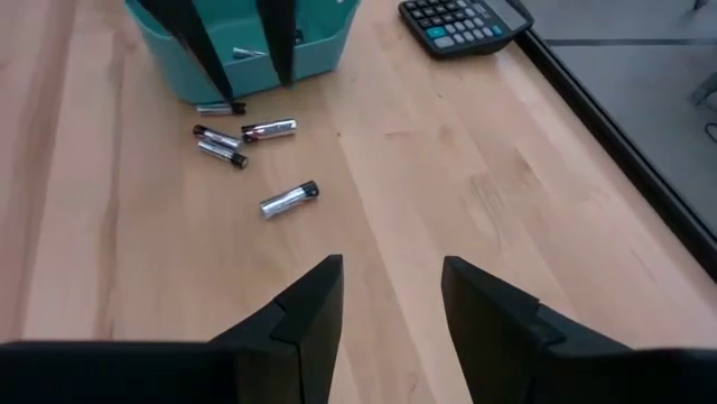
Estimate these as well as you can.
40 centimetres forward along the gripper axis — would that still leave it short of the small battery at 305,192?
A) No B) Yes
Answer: A
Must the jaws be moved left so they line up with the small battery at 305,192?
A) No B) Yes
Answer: B
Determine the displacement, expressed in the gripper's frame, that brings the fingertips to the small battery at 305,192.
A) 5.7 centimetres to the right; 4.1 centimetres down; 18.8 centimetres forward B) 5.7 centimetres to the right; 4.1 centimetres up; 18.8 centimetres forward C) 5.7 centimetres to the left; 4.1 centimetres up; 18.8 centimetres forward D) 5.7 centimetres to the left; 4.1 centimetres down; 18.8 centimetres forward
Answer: D
